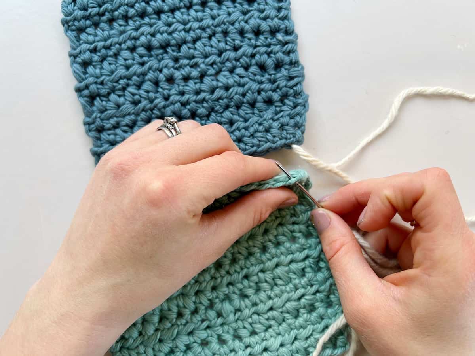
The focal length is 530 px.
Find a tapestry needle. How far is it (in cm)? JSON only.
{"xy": [299, 185], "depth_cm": 28.3}
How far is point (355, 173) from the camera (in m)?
0.32
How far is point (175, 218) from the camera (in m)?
0.24
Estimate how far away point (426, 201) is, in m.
0.25
